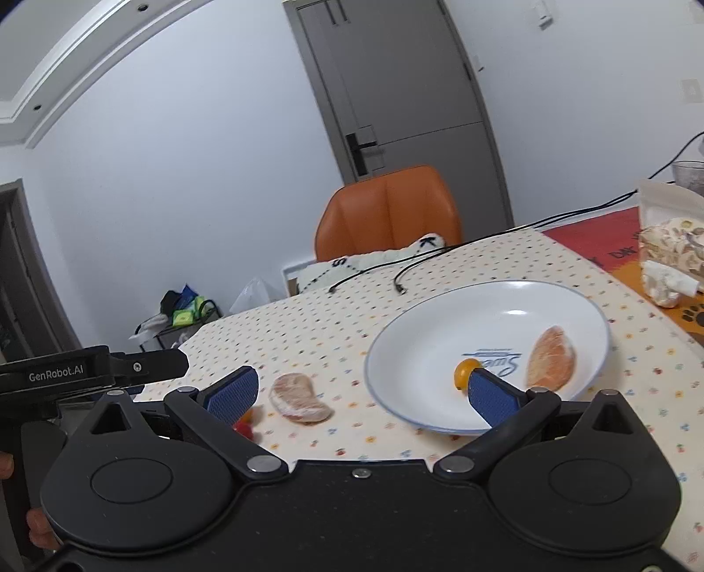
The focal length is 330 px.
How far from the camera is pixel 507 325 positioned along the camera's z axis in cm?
29.9

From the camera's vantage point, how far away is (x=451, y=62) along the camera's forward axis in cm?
143.5

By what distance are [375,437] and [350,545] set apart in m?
0.22

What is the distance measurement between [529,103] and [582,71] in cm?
42.3

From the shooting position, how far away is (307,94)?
152.7cm

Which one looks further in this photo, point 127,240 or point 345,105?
point 127,240

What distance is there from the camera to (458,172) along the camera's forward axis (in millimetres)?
1660

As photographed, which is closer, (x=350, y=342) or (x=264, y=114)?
(x=350, y=342)

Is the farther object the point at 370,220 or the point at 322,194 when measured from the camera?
the point at 322,194

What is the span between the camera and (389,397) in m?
0.24

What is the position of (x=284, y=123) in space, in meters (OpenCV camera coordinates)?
(-0.421, -0.906, 1.585)

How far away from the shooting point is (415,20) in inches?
53.07

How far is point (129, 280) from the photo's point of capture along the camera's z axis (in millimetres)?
1901

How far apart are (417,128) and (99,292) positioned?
8.175 feet

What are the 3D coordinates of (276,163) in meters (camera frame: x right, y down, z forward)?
(-0.469, -0.701, 1.664)

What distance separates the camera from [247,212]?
69.26 inches

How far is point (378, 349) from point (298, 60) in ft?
5.85

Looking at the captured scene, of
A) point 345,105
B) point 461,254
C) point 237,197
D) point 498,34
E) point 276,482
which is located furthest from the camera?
point 237,197

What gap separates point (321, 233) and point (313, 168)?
2.658 feet

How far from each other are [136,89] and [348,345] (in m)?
2.25

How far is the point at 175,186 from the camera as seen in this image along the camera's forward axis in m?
1.69

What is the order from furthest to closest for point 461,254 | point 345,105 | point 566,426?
point 345,105
point 461,254
point 566,426

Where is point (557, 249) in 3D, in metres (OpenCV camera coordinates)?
(0.298, -0.064, 0.439)
